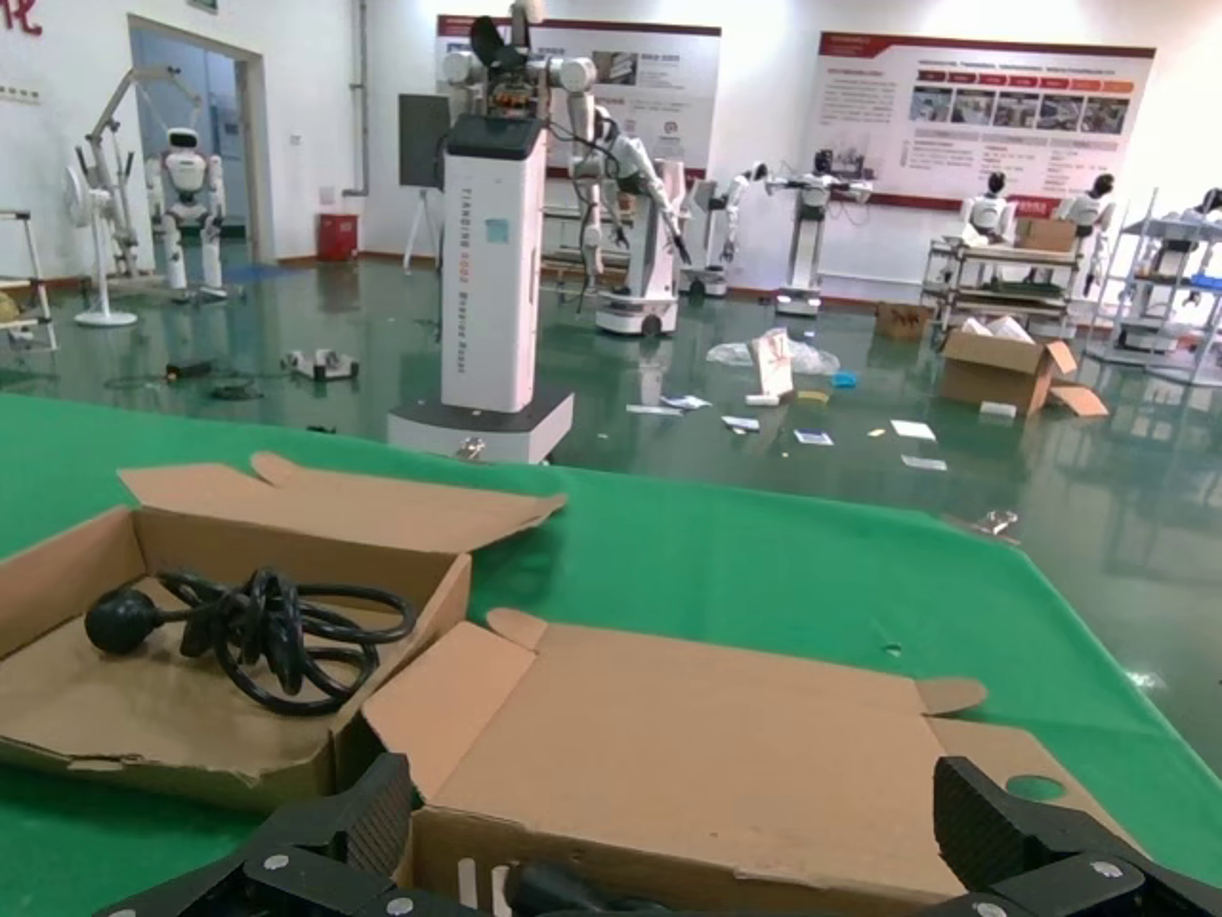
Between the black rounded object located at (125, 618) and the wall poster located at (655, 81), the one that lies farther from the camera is the wall poster.
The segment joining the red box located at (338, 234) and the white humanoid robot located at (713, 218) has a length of 342.2cm.
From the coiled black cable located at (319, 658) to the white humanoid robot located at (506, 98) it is 247.1cm.
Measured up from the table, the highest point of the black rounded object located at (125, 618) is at 3.2cm.
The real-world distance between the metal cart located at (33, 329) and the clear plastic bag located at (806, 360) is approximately 457.6cm.
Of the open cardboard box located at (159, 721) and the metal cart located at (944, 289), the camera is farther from the metal cart.
